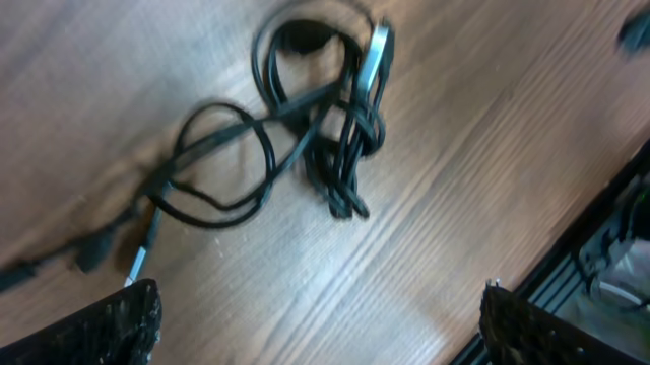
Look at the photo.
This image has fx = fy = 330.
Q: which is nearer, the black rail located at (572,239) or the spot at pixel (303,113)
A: The spot at pixel (303,113).
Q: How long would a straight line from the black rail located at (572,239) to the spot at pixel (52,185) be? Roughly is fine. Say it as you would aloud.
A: Forty-nine centimetres.
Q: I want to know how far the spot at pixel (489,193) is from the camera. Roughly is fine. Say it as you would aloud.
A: Thirty-three centimetres.
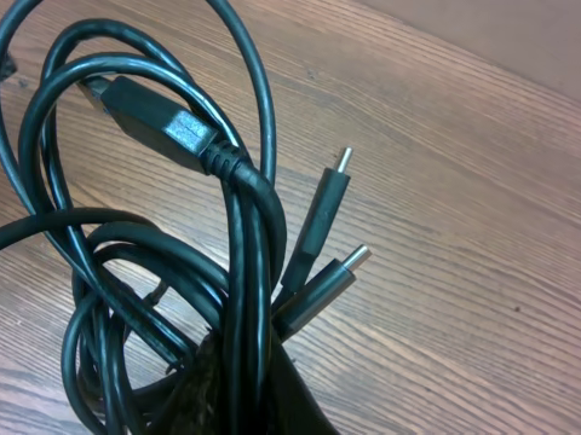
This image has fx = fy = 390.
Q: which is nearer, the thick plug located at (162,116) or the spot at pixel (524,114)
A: The thick plug located at (162,116).
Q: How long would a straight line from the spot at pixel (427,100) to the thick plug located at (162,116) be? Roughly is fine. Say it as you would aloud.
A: Forty-four centimetres.
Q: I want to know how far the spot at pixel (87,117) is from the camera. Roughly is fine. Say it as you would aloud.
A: Thirty-nine centimetres.
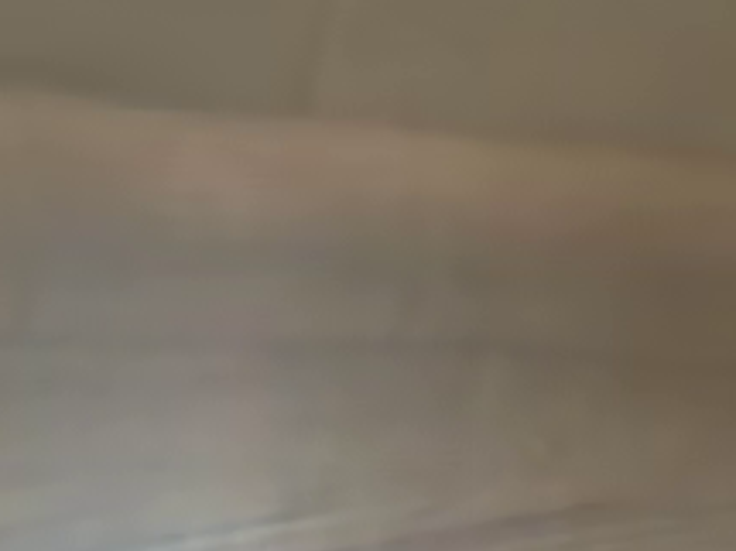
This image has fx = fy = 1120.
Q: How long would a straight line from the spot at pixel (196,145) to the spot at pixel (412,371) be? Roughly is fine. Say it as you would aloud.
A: Eighteen centimetres.
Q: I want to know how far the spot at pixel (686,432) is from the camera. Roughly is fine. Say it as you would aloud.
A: Sixty-five centimetres.
